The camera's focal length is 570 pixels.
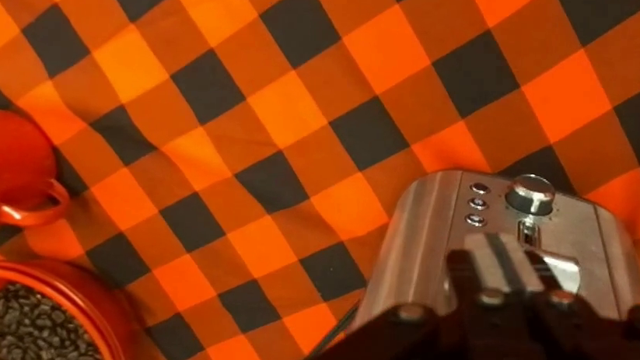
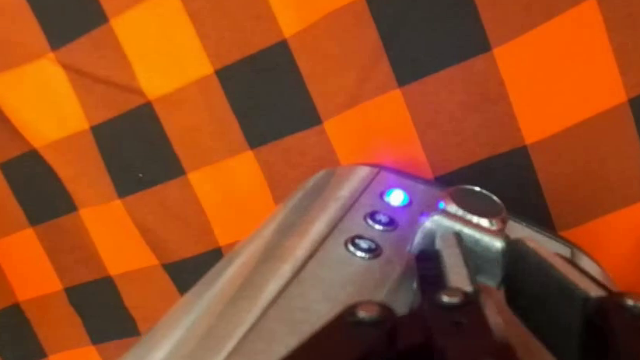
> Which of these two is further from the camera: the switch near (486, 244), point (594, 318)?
switch near (486, 244)
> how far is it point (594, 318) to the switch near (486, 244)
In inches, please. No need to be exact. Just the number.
2
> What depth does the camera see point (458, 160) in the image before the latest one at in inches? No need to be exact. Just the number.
15
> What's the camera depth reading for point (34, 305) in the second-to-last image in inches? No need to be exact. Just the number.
20
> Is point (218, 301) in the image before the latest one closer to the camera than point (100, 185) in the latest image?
No
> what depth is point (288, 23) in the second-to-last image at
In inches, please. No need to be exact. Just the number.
15
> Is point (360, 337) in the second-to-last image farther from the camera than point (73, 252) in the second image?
No
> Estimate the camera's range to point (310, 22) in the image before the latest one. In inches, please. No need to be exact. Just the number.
15
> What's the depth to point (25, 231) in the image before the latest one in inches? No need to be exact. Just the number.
20
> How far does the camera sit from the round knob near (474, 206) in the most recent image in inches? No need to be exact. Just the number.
7
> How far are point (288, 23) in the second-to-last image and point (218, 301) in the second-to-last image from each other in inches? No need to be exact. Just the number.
9
